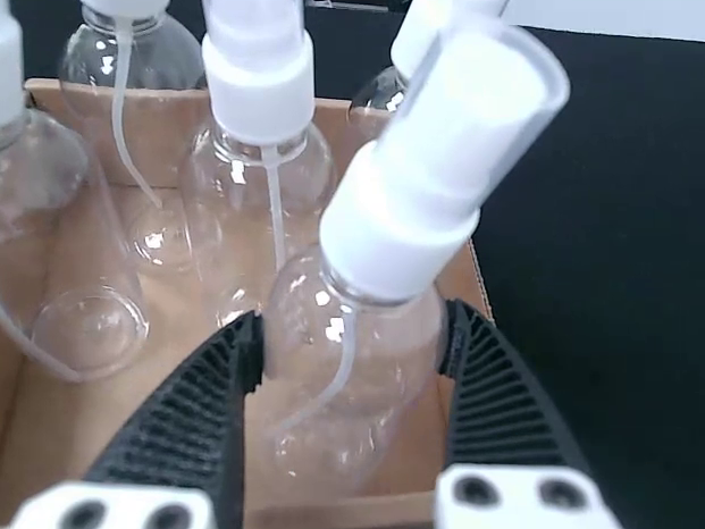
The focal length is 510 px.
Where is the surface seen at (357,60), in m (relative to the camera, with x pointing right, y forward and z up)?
(0.003, 0.308, 0.122)

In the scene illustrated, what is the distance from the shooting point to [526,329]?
0.743ft

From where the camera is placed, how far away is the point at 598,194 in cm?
28.2

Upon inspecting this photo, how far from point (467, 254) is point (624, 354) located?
0.100 m

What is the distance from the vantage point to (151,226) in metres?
0.220

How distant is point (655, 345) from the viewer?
0.232 metres

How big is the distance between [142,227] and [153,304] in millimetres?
36

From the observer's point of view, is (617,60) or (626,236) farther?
(617,60)

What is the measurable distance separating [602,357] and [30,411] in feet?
0.733

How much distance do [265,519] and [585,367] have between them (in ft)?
0.485

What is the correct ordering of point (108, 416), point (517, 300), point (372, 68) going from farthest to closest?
point (372, 68)
point (517, 300)
point (108, 416)

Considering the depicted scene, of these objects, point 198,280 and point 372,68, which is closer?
point 198,280

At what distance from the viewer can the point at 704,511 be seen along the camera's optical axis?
0.194m

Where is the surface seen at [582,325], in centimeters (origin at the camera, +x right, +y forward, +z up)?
(10.3, 23.3, -2.7)

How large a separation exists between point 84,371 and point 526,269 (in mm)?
192

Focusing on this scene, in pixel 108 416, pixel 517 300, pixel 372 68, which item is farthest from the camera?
pixel 372 68

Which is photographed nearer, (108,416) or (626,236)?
(108,416)

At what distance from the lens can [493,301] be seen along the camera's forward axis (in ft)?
0.762

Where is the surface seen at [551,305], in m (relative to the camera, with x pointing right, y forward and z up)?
(0.090, 0.236, -0.019)

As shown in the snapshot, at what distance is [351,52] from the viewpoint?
0.311m

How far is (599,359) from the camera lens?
0.224 m

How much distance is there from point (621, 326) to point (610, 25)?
778mm

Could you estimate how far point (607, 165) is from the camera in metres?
0.296
